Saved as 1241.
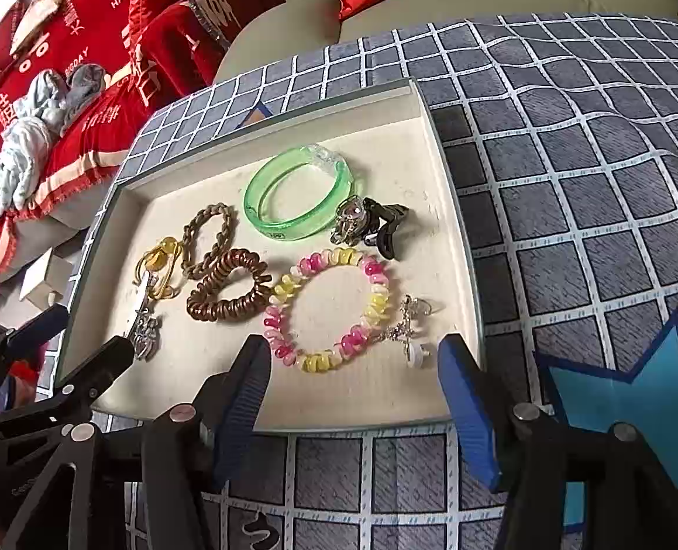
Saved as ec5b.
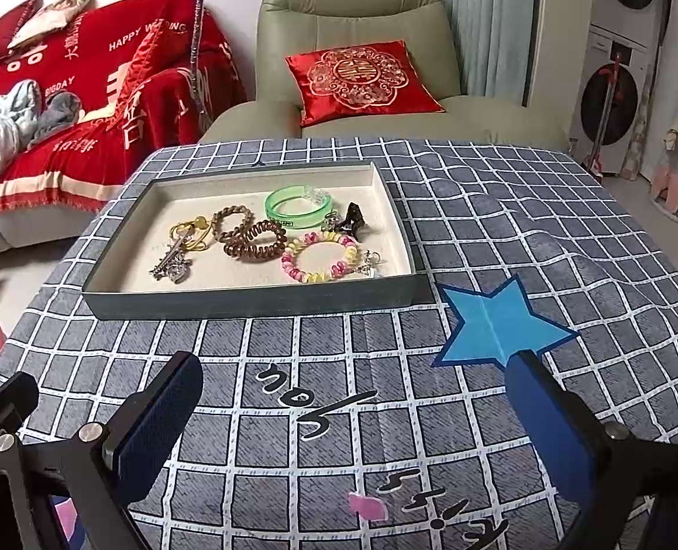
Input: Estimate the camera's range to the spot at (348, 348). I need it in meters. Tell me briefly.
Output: 0.26 m from the camera.
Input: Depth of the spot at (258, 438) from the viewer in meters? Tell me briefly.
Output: Roughly 0.21 m.
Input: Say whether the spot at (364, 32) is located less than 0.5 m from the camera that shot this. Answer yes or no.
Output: no
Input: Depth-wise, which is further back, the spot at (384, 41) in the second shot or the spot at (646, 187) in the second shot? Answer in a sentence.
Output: The spot at (646, 187) in the second shot is further.
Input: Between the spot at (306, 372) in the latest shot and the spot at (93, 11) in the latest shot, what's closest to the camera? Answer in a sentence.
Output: I'd say the spot at (306, 372) in the latest shot.
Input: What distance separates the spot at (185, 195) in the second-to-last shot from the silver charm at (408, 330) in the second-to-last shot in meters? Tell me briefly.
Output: Around 0.23 m, point to point.
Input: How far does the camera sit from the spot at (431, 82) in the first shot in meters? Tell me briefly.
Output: 0.26 m from the camera.
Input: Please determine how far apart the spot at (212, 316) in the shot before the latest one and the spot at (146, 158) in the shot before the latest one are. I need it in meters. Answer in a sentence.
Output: The distance is about 0.29 m.
